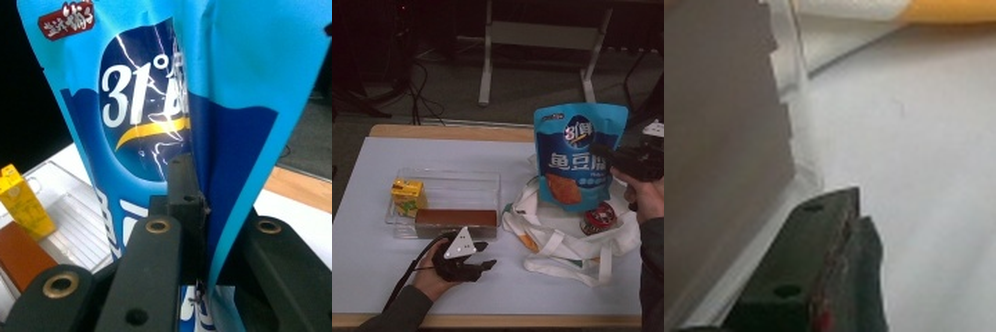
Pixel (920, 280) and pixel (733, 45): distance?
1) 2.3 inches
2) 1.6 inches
1)
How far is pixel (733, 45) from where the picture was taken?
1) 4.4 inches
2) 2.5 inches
1)
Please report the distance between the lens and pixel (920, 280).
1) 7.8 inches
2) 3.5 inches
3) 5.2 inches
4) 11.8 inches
3)
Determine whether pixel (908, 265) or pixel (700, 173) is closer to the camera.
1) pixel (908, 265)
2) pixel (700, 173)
2)
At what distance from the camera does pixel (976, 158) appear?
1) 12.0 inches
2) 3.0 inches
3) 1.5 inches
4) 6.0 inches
4)
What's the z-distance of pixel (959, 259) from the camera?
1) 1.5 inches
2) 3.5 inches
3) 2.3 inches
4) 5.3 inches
4)
